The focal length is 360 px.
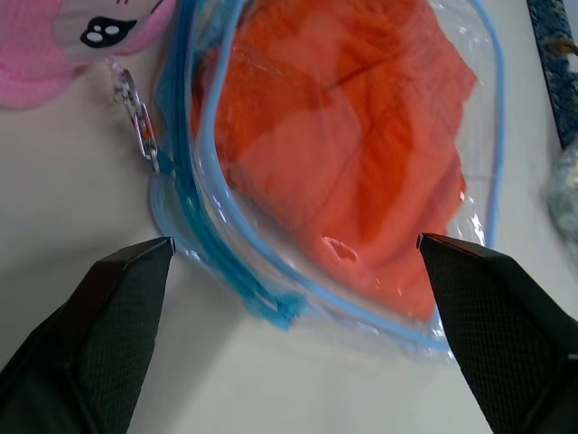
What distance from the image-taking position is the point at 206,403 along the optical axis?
12.2 cm

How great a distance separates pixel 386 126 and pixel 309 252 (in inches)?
3.12

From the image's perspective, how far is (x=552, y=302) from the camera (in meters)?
0.063

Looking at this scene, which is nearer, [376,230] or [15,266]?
[15,266]

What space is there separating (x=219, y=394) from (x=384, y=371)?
85 millimetres

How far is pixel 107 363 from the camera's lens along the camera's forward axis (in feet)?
0.208

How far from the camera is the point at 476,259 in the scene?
76mm

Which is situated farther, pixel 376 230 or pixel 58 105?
pixel 376 230

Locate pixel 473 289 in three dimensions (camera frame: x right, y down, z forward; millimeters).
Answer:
(41, 16, 76)

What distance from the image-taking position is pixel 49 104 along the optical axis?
0.113 m

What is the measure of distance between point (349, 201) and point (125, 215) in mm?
92

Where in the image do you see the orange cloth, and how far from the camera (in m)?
[351,136], 0.167 m

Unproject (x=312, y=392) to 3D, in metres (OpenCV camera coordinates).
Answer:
(0.012, 0.074, 0.150)

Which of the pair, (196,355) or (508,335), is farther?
(196,355)

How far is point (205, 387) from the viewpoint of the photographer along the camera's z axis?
0.124 metres

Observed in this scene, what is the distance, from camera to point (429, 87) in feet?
0.675

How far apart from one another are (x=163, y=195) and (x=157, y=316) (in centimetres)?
5.1

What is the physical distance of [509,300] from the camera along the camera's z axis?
0.214 feet
